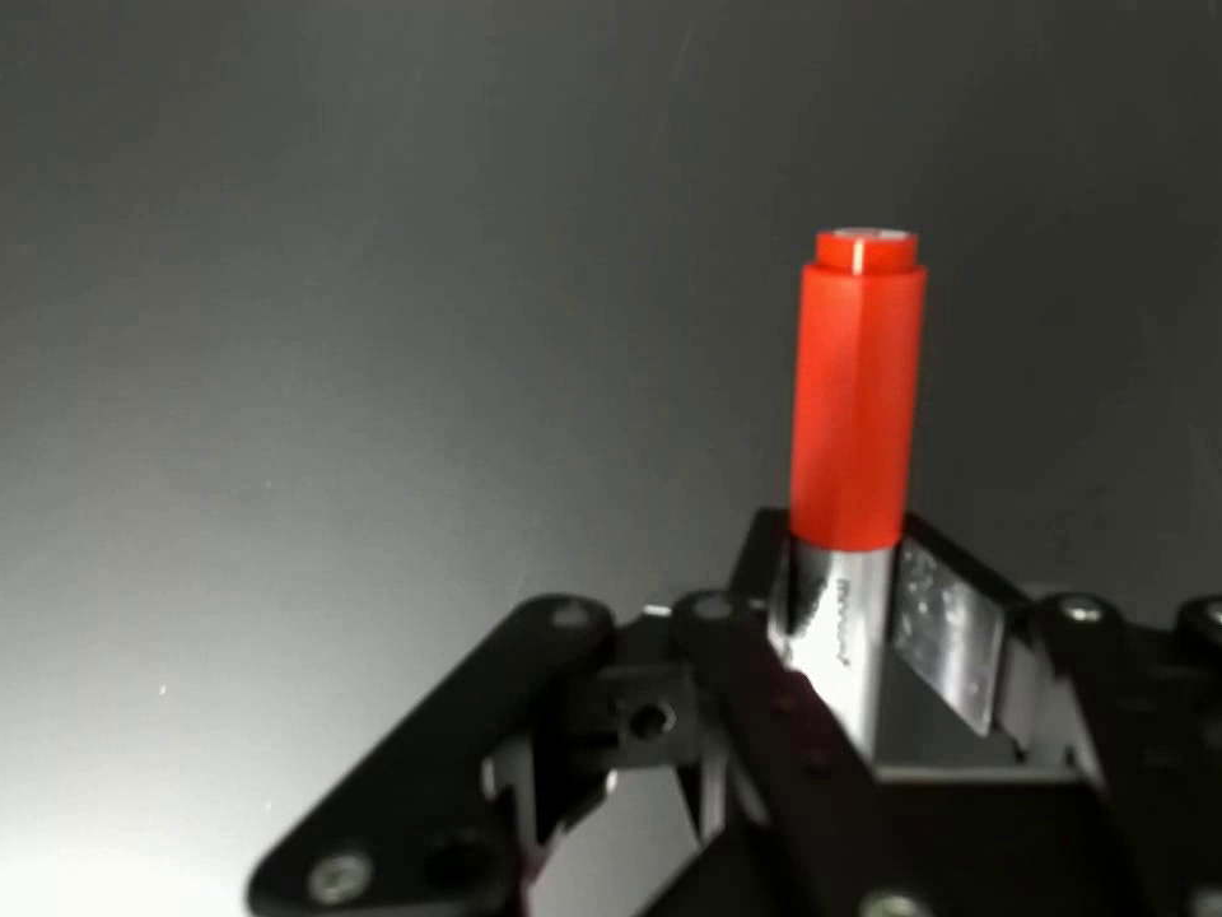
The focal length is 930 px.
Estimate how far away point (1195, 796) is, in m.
0.084
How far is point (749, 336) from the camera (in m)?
0.199
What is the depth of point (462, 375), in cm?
20.0
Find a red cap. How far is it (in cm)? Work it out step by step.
Pixel: (863, 278)
Edges: (841, 550), (868, 229)
Size in pixels = √((868 - 841)² + (550 - 229)²) = 322 px
Actual size ≈ 5.0 cm
Distance from the camera = focal length · actual size / size in pixels = 930 · 5.0 / 322 = 14.4 cm
